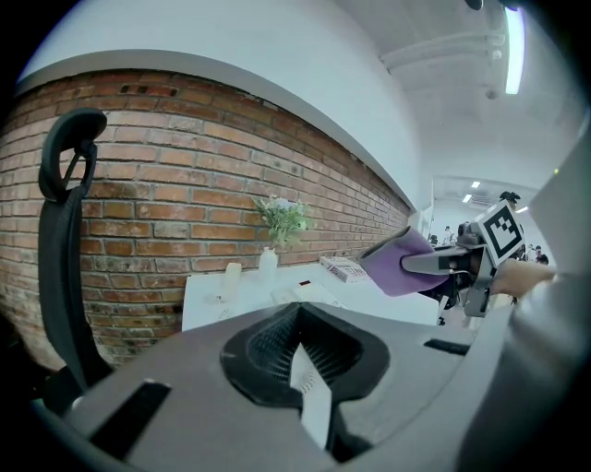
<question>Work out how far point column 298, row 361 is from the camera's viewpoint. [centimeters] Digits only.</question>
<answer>19.4</answer>
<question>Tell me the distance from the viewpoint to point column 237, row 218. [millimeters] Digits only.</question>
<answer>486</answer>
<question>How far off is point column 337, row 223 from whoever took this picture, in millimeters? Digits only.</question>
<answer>839</answer>
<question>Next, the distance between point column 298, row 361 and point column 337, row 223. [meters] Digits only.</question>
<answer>0.751</answer>
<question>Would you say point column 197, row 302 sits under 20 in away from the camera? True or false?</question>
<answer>true</answer>
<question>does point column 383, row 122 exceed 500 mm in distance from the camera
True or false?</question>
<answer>true</answer>
